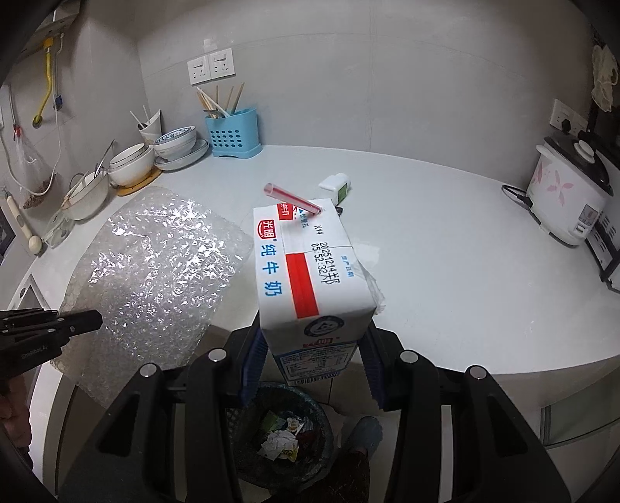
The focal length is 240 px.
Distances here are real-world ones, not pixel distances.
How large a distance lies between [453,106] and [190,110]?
778 mm

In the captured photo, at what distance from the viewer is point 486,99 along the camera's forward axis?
0.382 metres

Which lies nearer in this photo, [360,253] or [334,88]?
[360,253]

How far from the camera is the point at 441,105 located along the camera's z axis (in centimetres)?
44.4

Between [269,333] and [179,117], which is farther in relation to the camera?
[179,117]

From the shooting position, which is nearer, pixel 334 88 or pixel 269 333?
pixel 269 333

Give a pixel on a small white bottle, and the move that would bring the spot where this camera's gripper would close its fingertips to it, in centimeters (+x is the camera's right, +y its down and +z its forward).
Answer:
(335, 188), offset (3.4, -14.7, 27.4)

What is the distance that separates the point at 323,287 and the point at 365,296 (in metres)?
0.014

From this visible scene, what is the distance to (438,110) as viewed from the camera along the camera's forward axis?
458 millimetres

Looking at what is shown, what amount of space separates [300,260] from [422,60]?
1.937 ft

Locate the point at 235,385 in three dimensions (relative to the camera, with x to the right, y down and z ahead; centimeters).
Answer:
(-2.6, 4.3, 6.5)

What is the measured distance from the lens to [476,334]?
0.802 feet

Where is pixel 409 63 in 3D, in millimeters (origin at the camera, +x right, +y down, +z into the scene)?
(219, -439, 394)

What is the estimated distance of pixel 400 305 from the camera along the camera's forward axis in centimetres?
28.5

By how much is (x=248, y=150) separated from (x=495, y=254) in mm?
629

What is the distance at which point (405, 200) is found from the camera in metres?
0.443

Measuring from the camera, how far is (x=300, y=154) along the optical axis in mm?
597

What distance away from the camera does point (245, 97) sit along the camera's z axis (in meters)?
0.552
